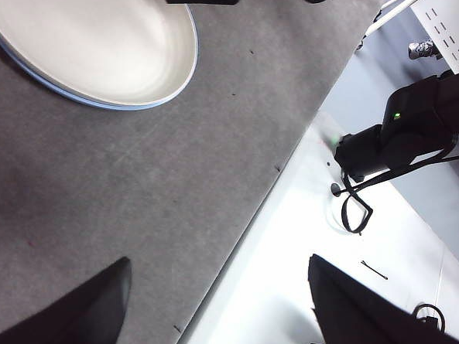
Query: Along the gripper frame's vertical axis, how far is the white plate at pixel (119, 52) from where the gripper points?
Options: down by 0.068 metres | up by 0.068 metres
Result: up by 0.068 metres
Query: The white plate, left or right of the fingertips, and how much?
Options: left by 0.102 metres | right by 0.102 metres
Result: left by 0.102 metres
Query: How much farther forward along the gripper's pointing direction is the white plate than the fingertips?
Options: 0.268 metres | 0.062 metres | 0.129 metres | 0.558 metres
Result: 0.268 metres
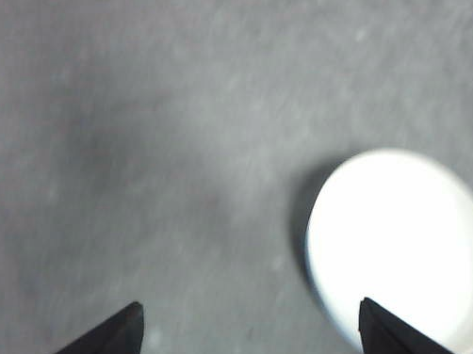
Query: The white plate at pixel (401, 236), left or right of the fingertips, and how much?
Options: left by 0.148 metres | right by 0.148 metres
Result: right by 0.148 metres
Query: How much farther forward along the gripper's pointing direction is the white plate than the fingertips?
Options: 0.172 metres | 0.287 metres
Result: 0.287 metres
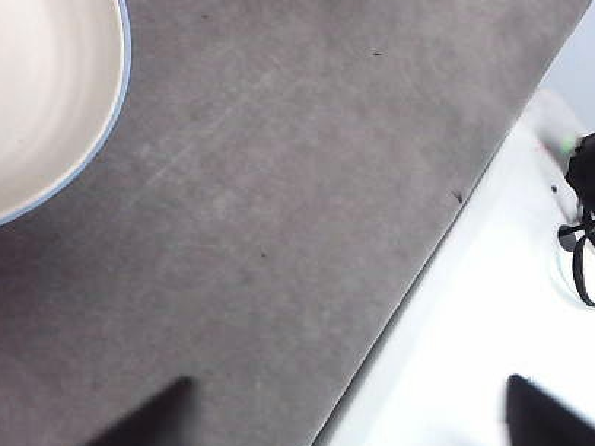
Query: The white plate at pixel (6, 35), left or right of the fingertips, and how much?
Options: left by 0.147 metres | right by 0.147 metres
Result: left by 0.147 metres
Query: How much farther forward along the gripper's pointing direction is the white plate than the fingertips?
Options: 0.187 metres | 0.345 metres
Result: 0.187 metres
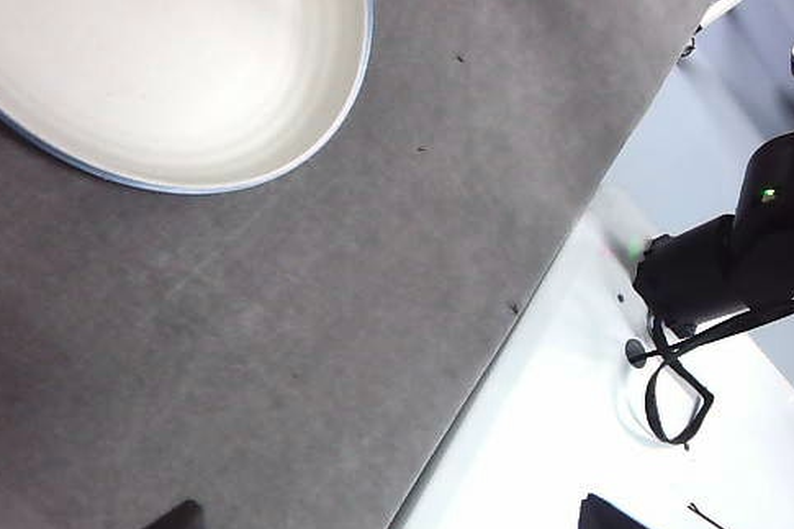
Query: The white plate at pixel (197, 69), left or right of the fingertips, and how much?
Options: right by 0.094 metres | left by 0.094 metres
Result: left by 0.094 metres
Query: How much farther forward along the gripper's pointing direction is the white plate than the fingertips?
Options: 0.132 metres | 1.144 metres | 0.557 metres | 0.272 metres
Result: 0.272 metres
